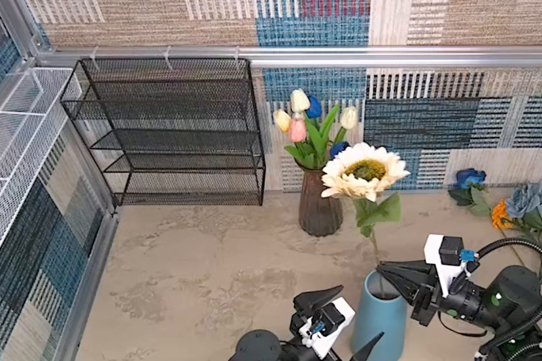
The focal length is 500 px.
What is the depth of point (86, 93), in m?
0.953
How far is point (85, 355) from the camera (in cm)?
96.8
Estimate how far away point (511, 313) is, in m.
0.661
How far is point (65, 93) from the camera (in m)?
0.878
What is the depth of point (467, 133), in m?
1.167
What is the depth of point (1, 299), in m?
0.857
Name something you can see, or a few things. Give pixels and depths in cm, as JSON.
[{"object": "white wire mesh basket", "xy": [28, 120], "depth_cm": 89.3}, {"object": "black wire shelf rack", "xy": [165, 130], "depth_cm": 112.9}]
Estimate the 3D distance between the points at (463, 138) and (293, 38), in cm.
46.5
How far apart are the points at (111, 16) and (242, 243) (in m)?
0.519
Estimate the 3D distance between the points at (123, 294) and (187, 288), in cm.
13.4
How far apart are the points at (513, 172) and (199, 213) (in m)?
0.794
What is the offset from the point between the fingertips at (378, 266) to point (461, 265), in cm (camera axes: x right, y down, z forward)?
10.4, -0.5, -9.0
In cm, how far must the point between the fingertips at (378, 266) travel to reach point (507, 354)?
22.0
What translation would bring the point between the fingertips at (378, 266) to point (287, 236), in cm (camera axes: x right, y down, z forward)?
-17.2, -5.0, 39.3
